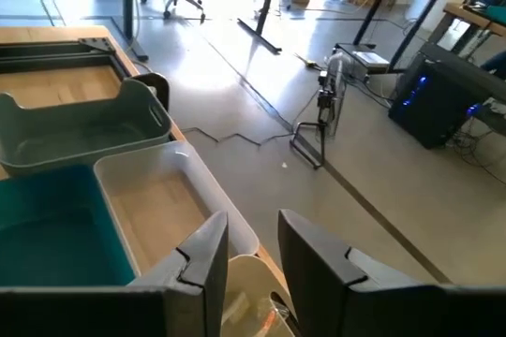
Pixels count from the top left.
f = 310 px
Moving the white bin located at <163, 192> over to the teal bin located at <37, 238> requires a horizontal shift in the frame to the left.
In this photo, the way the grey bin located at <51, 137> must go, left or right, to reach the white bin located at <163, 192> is right.
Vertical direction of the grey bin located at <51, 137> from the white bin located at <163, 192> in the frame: up
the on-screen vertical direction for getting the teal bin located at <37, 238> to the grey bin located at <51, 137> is up
